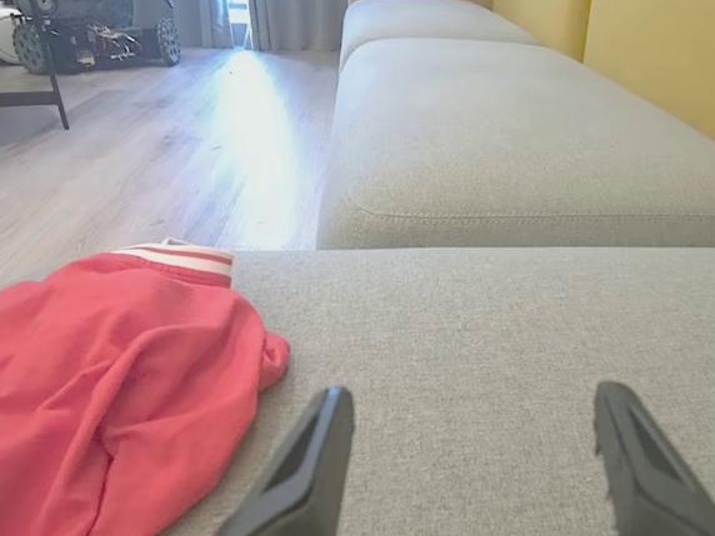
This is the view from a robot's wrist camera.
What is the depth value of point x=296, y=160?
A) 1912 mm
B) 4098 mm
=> A
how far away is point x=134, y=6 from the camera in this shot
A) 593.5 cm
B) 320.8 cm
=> B
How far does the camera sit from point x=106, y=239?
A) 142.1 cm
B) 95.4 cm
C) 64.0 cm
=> A
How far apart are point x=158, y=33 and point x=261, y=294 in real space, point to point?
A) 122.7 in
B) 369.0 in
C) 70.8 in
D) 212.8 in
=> A
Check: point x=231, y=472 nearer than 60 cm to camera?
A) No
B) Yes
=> B
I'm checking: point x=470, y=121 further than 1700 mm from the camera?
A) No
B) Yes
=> A
